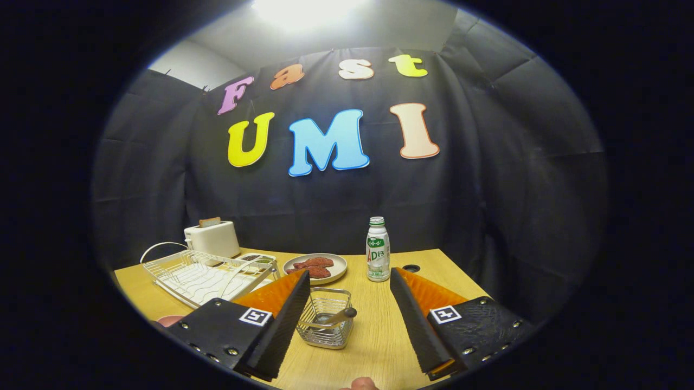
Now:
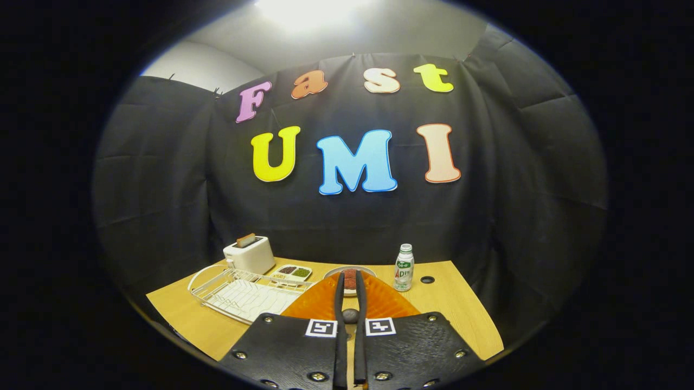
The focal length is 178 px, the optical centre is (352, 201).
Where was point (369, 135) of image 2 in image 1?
[340, 115]
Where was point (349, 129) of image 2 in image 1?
[322, 112]
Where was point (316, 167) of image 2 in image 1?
[287, 149]
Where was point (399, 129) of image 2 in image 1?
[373, 110]
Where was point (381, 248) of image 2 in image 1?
[356, 235]
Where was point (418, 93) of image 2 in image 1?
[392, 79]
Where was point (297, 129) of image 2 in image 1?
[271, 114]
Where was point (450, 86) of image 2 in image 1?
[424, 72]
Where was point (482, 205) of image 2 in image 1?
[468, 184]
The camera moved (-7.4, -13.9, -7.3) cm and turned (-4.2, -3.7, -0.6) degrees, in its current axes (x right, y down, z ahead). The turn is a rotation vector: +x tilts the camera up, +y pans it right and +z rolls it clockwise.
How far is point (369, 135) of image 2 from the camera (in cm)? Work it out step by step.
Match in image 1: (340, 115)
Lens distortion: too large to triangulate
Depth ≈ 71.6 cm
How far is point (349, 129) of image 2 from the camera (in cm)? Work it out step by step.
Match in image 1: (322, 112)
Lens distortion: too large to triangulate
Depth ≈ 73.2 cm
